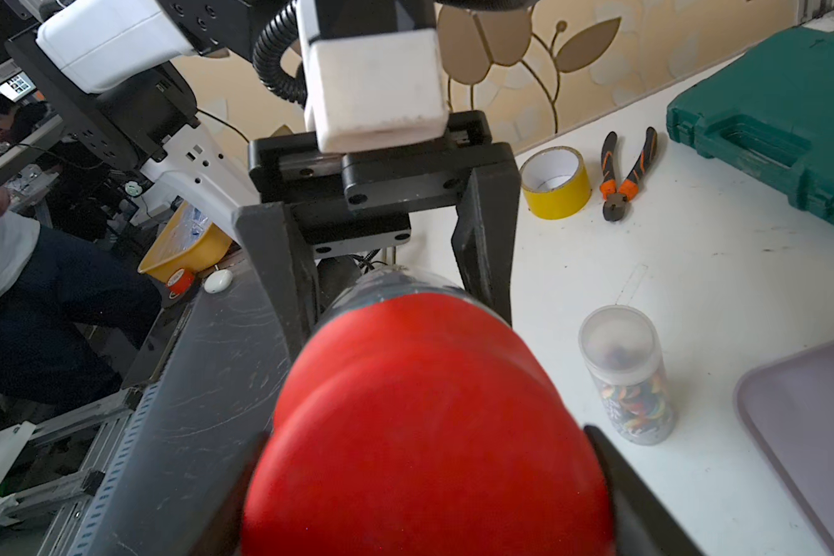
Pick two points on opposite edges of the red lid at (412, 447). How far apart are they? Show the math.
Real span ≈ 5.7 cm
Endpoints: (266, 447), (590, 447)
Span in the image = 590 - 266 = 324 px
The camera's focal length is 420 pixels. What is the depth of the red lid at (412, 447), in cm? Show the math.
Distance = focal length * real span / span in the image = 420 * 5.7 / 324 = 7.4 cm
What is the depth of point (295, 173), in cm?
16.8
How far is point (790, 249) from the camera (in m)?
0.41
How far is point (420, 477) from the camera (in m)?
0.07
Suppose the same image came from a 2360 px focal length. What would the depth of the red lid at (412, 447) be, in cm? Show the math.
Distance = focal length * real span / span in the image = 2360 * 5.7 / 324 = 41.5 cm
